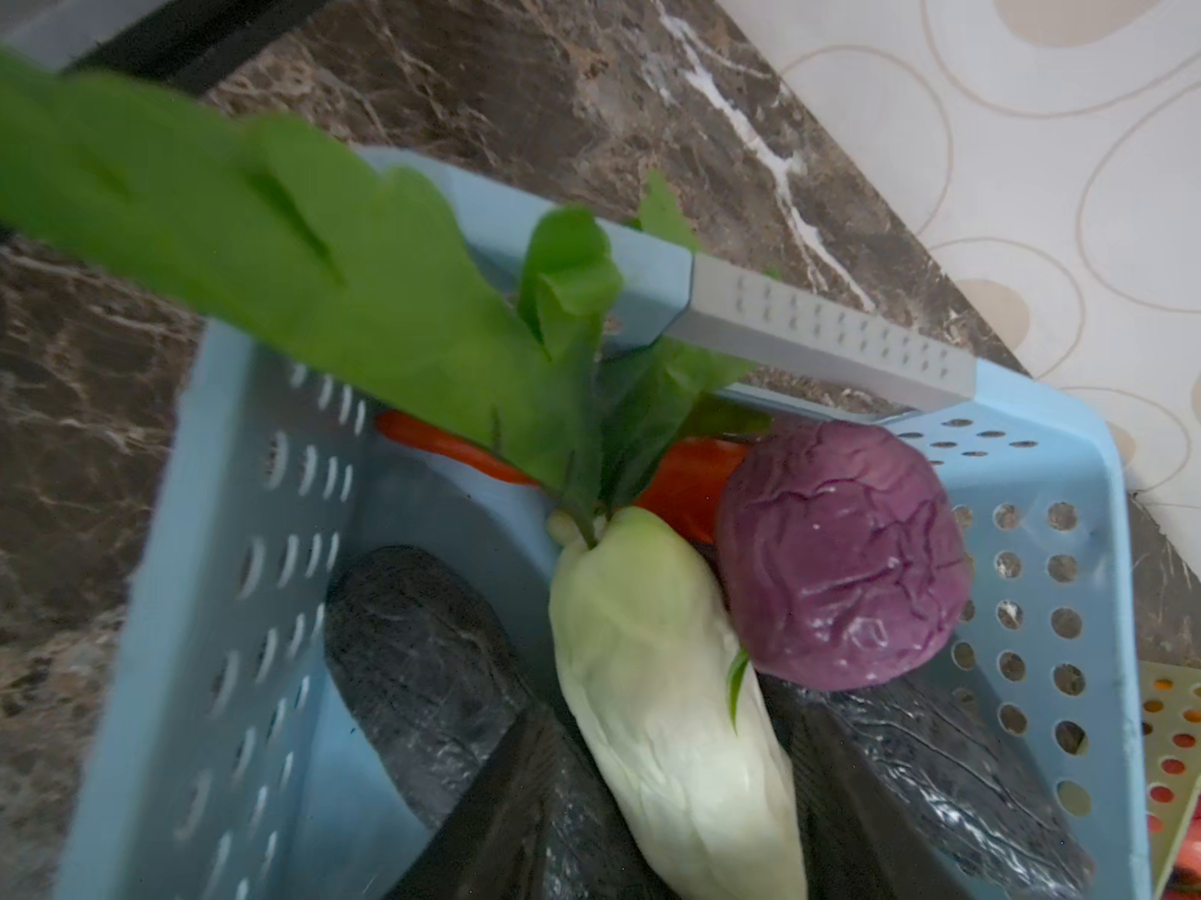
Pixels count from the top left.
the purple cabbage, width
50 mm
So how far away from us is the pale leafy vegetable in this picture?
103 mm
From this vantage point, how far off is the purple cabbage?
99 mm
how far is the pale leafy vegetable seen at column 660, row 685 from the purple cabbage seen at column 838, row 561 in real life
43 mm
